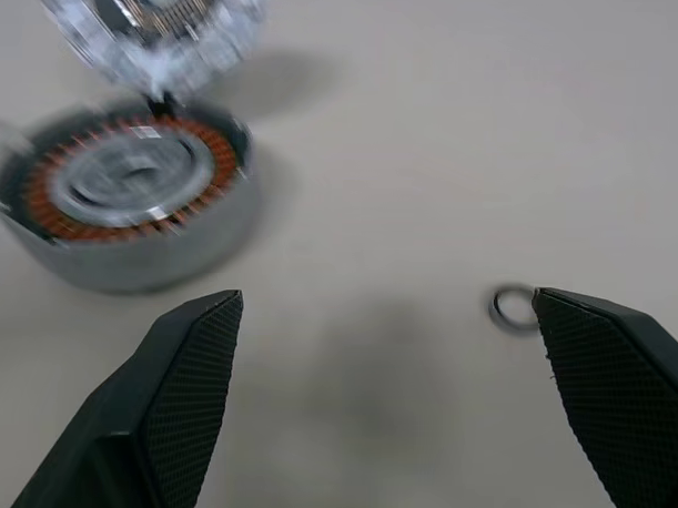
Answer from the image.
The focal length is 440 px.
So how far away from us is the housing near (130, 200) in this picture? 15.3 cm.
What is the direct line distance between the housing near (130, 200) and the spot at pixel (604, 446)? 15.2 cm.
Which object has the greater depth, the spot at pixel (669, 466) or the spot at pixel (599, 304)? The spot at pixel (599, 304).
